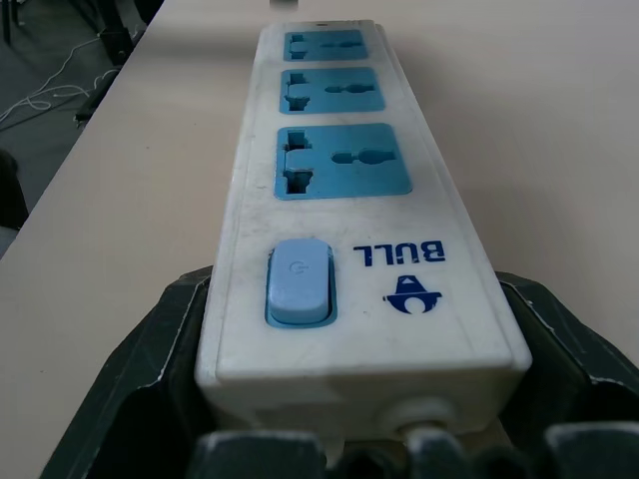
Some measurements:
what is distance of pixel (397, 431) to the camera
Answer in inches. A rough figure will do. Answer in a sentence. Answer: From the lens, pixel (397, 431) is about 3 inches away.
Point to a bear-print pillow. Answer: This image doesn't seem to have a bear-print pillow in it.
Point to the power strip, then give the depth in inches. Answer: (344, 191), 3 inches
